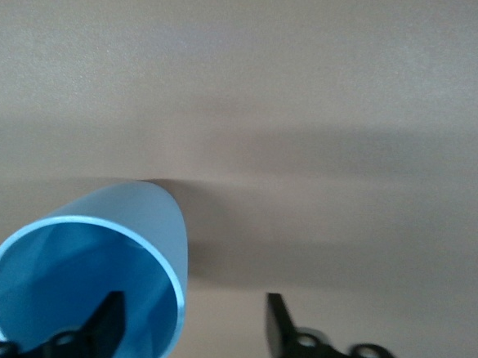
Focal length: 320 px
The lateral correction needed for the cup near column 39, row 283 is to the left.
